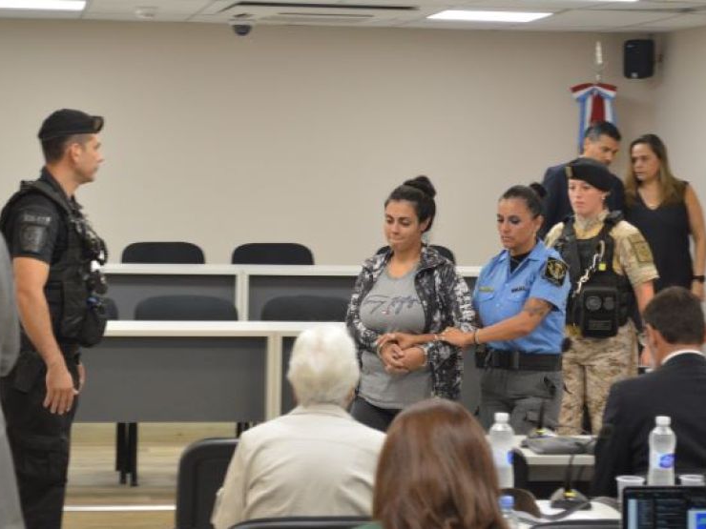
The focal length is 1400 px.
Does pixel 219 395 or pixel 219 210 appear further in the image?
pixel 219 210

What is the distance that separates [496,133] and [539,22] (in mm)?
1559

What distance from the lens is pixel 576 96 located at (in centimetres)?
1239

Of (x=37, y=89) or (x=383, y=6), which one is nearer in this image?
(x=383, y=6)

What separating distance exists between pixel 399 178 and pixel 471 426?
33.1 feet

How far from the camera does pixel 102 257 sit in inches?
191

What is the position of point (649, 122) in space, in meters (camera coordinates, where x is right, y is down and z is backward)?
(2.62, -1.26, -12.47)

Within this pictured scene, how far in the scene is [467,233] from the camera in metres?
12.6

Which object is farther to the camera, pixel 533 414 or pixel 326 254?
pixel 326 254

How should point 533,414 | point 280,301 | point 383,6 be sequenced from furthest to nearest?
point 383,6 → point 280,301 → point 533,414

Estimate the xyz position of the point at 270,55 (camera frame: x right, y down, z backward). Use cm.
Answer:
(-72, -183, -1228)

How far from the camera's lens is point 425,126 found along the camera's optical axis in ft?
41.2

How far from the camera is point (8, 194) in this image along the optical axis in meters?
12.1

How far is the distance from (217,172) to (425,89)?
2.01 m

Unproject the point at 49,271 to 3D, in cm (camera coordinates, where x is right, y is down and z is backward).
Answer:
(-102, 2, -468)

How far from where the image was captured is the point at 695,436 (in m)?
4.10

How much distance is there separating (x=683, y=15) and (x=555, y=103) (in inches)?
99.7

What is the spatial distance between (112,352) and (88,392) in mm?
232

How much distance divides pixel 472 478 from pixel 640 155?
570cm

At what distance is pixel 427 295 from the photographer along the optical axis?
5394 mm

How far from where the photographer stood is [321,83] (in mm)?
12380

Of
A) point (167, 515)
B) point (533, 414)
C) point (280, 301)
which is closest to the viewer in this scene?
point (533, 414)

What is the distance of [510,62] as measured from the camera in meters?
12.6
